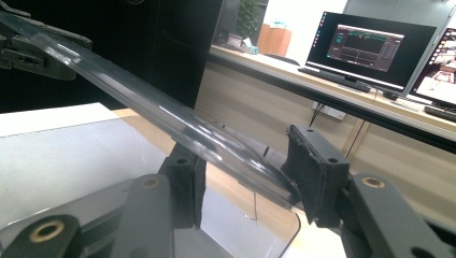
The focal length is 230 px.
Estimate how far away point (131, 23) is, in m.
1.387
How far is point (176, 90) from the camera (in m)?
1.423
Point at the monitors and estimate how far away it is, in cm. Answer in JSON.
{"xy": [369, 48], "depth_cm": 138.9}
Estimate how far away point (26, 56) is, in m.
0.173
